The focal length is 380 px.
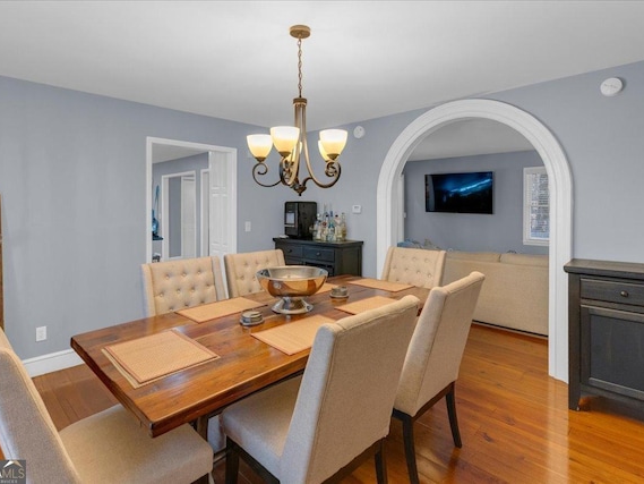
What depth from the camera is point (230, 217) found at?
4.32 metres

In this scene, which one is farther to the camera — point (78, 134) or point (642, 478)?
point (78, 134)

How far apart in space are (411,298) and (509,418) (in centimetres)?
162

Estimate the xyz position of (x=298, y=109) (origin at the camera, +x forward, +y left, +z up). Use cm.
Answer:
(219, 14, 76)

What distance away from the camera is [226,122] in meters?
4.14

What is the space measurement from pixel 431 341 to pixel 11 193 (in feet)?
10.3

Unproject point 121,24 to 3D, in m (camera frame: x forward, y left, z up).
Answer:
(2.02, 1.07, 1.16)

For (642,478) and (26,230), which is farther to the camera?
(26,230)

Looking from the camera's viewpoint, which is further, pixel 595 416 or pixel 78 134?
pixel 78 134

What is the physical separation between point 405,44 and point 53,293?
10.5 ft

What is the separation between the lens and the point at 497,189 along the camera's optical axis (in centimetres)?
688

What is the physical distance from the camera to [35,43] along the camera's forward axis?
2.24m

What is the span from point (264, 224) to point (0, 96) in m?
2.62

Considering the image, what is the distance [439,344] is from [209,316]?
1.14 metres

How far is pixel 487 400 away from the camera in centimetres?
263

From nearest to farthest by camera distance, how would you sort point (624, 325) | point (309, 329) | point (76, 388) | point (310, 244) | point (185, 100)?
point (309, 329)
point (624, 325)
point (76, 388)
point (185, 100)
point (310, 244)

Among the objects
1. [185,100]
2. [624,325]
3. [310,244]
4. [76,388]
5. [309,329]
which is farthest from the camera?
[310,244]

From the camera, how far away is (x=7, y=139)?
2.79 metres

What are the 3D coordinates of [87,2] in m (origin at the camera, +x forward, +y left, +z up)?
(1.82, 1.13, 1.15)

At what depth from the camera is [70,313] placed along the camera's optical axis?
124 inches

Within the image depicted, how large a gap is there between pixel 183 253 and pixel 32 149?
520 cm

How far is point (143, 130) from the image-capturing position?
348 centimetres

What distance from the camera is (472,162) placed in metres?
7.13
